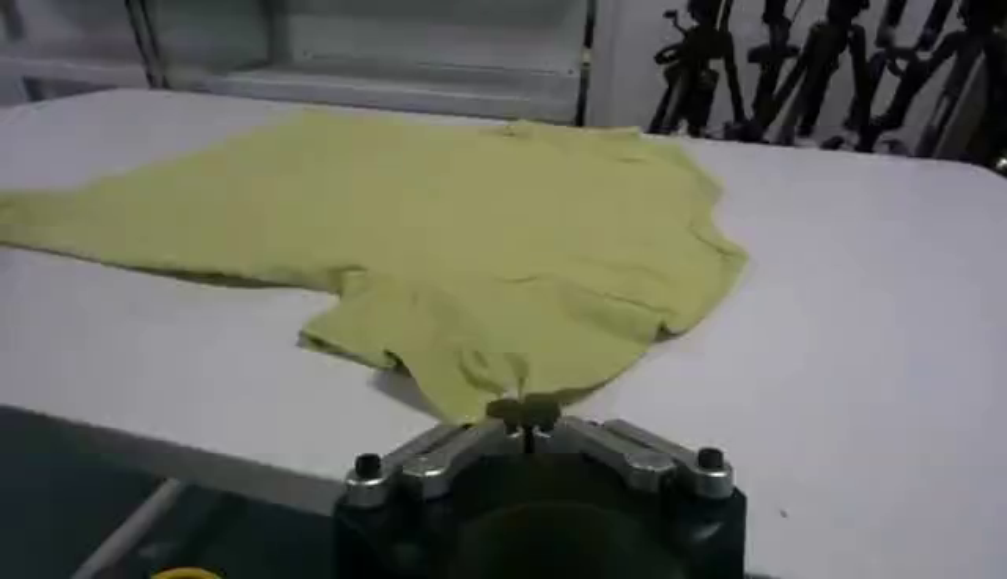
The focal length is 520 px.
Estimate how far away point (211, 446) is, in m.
0.212
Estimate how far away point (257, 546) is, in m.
0.959
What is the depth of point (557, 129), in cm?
64.9
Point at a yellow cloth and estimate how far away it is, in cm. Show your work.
Pixel: (512, 246)
Endpoints: (23, 246), (730, 284)
Apparent size = √((730 − 23)² + (284 − 246)²) = 708 px
Physical size ≈ 47.3 cm
Distance = focal length × physical size ÷ apparent size = 520 × 47.3 ÷ 708 = 34.7 cm
